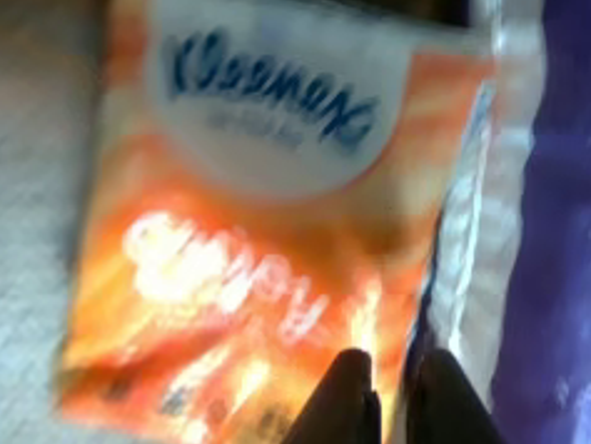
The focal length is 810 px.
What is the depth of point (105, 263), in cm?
11.8
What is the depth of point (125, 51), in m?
0.116
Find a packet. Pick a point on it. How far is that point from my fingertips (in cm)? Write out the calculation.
Where the fingertips would meet: pixel (380, 393), depth ≈ 9.5 cm
Packet: pixel (290, 103), depth ≈ 11.5 cm
Forward = object depth − fingertip depth = 11.5 − 9.5 = 2.0 cm
Right of the fingertips ≈ -1.3 cm
Down from the fingertips ≈ -3.4 cm
Distance = √(forward² + right² + down²) = √(2.0² + (-1.3)² + (-3.4)²) = 4.2 cm
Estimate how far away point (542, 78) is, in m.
0.116
